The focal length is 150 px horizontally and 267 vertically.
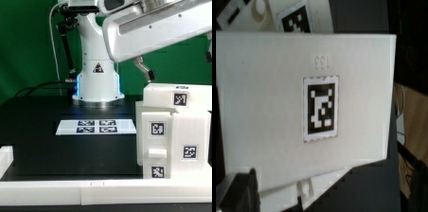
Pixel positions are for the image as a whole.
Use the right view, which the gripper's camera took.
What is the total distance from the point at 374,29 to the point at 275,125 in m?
0.26

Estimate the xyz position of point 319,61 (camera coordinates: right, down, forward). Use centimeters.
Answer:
(-0.3, -1.6, 9.6)

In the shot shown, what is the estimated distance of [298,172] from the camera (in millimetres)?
101

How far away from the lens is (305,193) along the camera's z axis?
5.63 inches

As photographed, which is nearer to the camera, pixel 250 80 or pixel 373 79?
pixel 250 80

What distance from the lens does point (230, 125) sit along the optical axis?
83 millimetres

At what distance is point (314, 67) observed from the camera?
0.10m

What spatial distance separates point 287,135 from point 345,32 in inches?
8.17

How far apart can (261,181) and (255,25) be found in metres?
0.07

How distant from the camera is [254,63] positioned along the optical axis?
84 millimetres

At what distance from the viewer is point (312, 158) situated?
103 mm

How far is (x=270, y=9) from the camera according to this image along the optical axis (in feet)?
0.37

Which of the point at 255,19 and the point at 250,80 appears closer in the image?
the point at 250,80

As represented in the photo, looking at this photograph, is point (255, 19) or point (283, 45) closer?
point (283, 45)

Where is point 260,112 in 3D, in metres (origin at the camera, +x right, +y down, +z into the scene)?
(-0.037, 0.003, 0.088)

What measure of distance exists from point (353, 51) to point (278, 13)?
0.06 meters

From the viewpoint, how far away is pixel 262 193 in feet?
0.43

